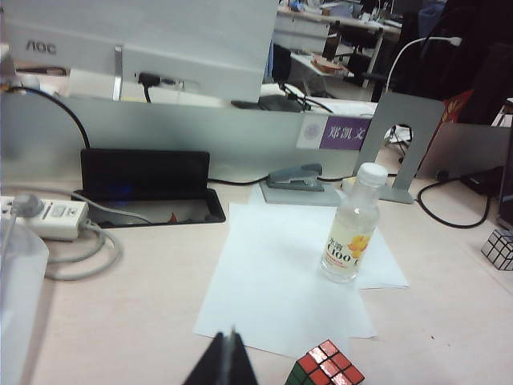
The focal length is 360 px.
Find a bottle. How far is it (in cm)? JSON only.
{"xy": [357, 216], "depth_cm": 54.4}
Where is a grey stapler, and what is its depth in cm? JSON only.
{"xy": [301, 176], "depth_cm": 82.1}
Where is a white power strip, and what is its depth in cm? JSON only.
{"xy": [58, 220], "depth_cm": 54.6}
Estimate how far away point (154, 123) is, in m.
0.701
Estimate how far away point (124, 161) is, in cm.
67.5
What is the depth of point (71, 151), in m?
0.688
